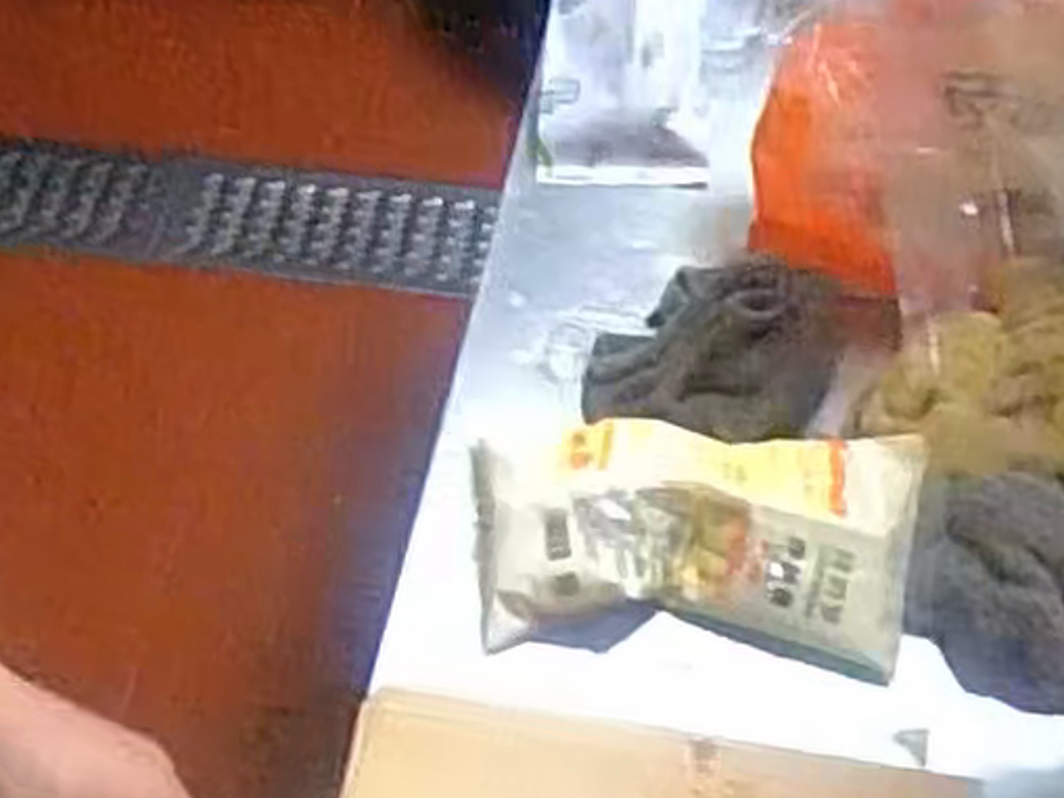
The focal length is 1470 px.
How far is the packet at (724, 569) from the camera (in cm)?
78.9
